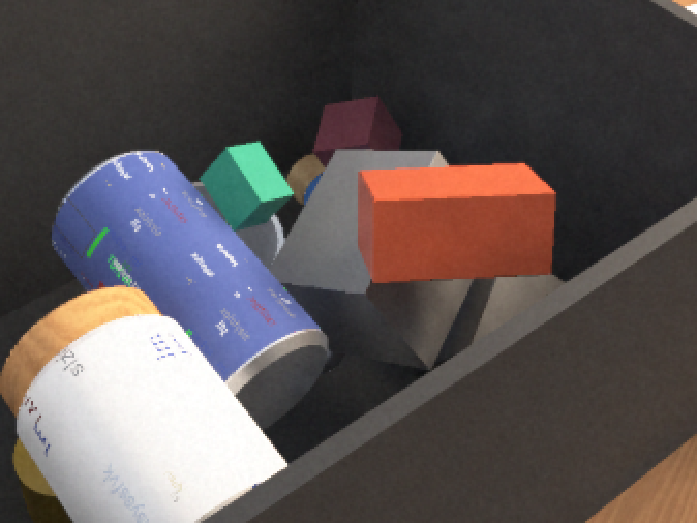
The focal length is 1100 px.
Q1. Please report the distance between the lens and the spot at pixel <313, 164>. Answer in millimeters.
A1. 662mm

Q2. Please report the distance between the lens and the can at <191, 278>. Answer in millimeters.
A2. 438mm

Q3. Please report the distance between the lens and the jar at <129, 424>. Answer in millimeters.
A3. 361mm

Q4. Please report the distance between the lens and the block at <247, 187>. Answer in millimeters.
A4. 465mm

